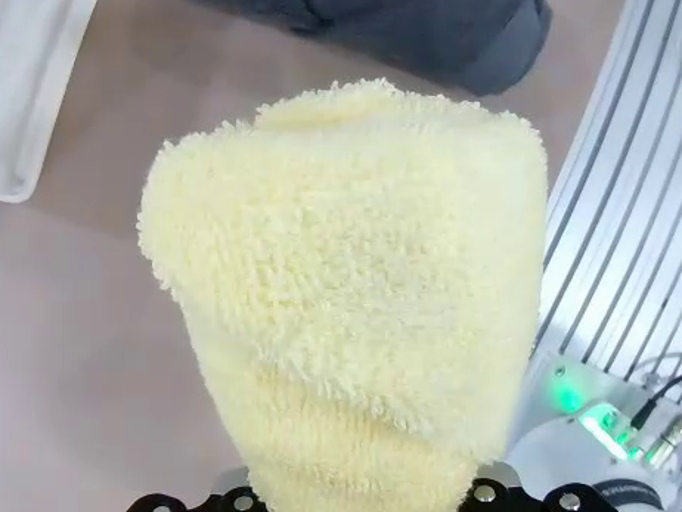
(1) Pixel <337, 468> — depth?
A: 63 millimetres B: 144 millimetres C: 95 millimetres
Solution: C
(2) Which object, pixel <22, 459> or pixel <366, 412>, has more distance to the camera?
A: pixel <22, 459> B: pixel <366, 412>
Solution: A
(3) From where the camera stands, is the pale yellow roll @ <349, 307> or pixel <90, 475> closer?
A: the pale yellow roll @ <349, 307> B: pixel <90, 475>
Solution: A
